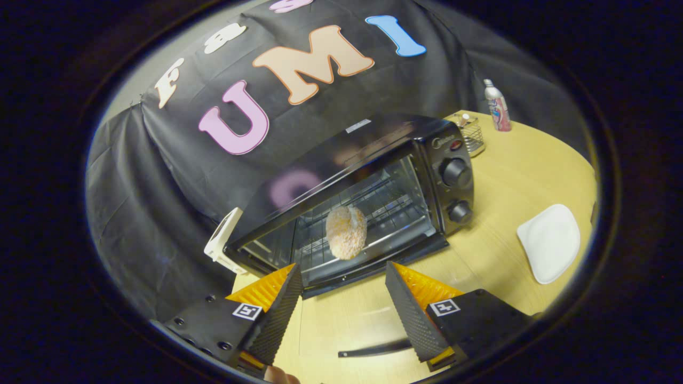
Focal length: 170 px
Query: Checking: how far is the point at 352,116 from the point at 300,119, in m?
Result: Roughly 0.185 meters
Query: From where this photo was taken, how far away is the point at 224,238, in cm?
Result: Roughly 38.0 centimeters
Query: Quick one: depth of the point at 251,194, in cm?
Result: Roughly 69.1 centimeters
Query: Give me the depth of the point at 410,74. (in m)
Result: Roughly 0.457 meters
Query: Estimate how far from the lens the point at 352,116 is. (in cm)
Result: Roughly 54.9 centimeters
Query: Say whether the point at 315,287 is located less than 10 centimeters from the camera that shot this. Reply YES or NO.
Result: NO
